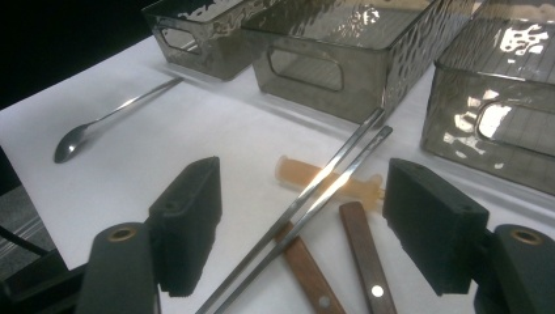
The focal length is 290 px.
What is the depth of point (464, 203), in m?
0.067
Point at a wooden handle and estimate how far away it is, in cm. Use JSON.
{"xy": [354, 216], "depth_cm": 19.0}
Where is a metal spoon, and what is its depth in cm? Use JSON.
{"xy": [73, 139], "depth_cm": 31.7}
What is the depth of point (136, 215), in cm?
23.9
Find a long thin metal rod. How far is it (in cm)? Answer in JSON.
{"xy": [376, 114], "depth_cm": 23.3}
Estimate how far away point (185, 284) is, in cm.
7.1
